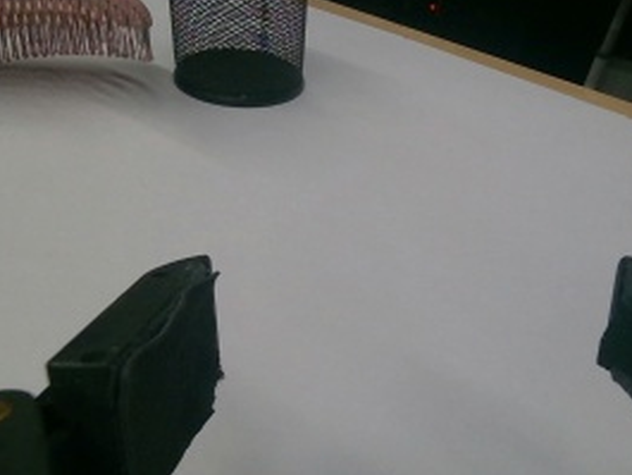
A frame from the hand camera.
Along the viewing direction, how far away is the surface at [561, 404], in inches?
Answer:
Depth: 6.5in.
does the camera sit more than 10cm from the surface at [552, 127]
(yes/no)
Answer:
Yes
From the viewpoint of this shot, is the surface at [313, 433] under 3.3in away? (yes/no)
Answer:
No
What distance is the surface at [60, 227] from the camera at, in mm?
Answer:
About 220mm from the camera.
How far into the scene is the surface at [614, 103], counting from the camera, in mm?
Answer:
Close to 439mm.
